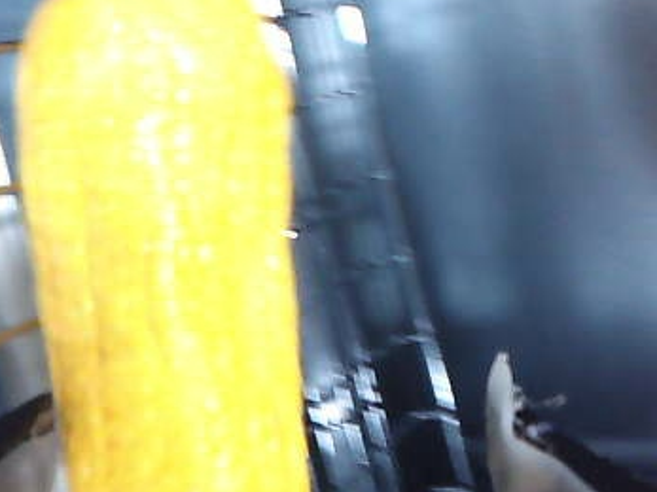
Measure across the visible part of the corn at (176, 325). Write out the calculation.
Actual span ≈ 4.1 cm
Edge pixels: (45, 333), (298, 319)
Apparent span = √((298 − 45)² + (333 − 319)²) = 253 px
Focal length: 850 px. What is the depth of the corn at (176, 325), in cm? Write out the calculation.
Distance from the camera = focal length × actual span / apparent span = 850 × 4.1 / 253 = 13.8 cm
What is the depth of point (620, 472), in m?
0.11
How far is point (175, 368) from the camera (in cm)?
12.8
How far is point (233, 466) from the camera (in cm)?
12.9
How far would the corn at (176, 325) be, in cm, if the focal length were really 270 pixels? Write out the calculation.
Distance from the camera = focal length × actual span / apparent span = 270 × 4.1 / 253 = 4.4 cm
